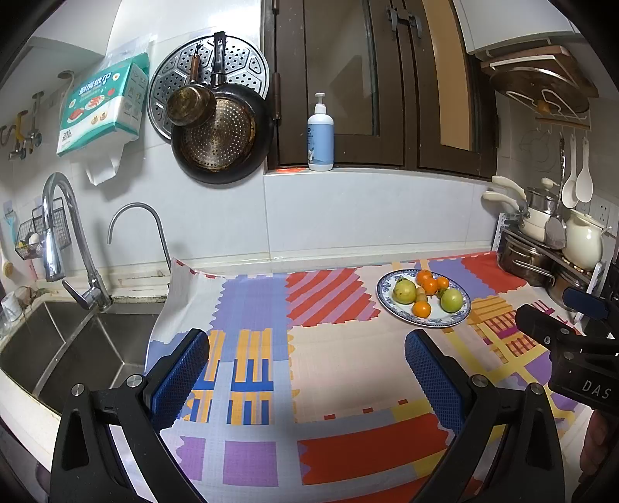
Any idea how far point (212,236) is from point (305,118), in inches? 14.2
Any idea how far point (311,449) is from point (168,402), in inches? 8.8
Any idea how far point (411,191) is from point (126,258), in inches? 30.7
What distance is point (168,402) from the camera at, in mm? 61
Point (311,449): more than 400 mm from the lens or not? Nope.
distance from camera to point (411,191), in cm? 54.4
